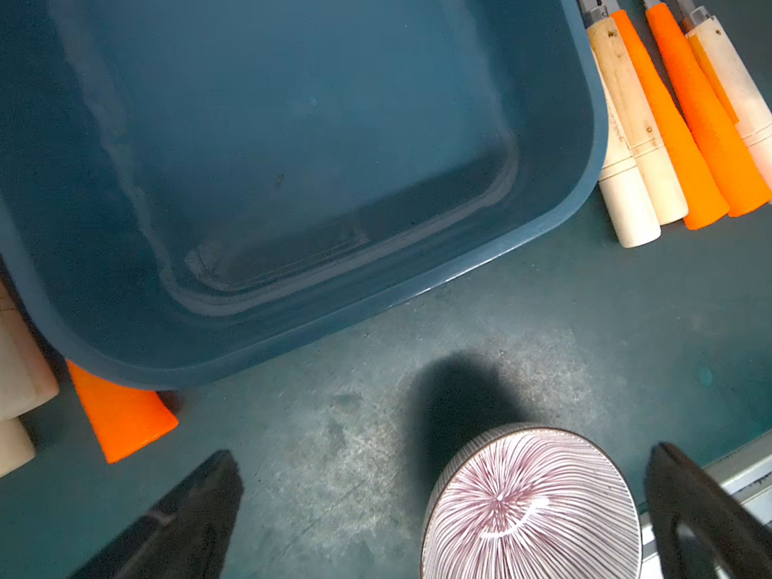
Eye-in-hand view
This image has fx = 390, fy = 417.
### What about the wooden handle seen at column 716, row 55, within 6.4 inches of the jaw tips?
No

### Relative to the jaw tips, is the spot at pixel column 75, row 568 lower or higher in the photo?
Lower

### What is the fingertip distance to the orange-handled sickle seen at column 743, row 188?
About 27.9 centimetres

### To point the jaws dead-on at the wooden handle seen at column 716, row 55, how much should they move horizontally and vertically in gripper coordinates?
18.6 centimetres to the right; 8.7 centimetres up

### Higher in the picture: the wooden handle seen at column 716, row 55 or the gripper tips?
The wooden handle seen at column 716, row 55

